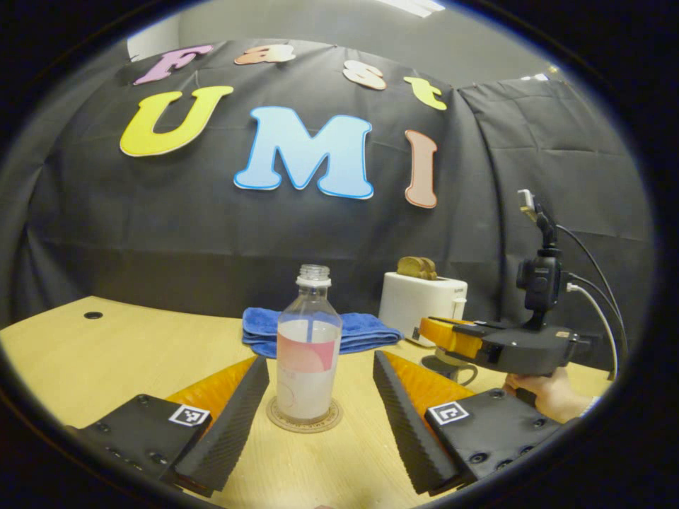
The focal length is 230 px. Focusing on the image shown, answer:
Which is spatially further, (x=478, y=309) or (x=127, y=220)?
(x=478, y=309)

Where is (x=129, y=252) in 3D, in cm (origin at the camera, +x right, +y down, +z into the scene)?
(-55.2, -1.3, 40.4)

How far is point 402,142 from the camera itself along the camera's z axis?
2.163 feet

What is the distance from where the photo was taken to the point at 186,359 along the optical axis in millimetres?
282

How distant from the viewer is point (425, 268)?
0.517m

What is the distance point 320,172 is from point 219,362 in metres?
0.547

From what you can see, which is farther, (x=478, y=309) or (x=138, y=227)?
(x=478, y=309)

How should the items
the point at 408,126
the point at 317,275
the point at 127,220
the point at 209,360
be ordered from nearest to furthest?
1. the point at 317,275
2. the point at 209,360
3. the point at 127,220
4. the point at 408,126

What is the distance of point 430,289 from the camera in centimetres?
45.1

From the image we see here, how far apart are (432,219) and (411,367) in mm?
664

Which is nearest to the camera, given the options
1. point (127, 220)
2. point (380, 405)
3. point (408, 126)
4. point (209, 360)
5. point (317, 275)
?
point (317, 275)

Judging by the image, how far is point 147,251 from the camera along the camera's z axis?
1.395 ft

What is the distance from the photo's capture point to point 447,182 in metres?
0.725

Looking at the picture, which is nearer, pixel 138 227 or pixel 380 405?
pixel 380 405

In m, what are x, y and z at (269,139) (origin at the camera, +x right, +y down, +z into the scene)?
(-0.181, -0.356, 0.517)

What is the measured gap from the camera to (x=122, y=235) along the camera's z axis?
1.290ft

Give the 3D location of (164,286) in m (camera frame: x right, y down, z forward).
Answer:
(-0.448, 0.093, 0.449)

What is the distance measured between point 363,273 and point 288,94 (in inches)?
26.97

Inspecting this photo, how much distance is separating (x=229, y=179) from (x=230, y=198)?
6.0cm

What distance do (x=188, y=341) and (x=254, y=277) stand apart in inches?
9.37

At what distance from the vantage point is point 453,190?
733 millimetres

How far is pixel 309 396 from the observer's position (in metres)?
0.185

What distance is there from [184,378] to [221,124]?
0.697 meters
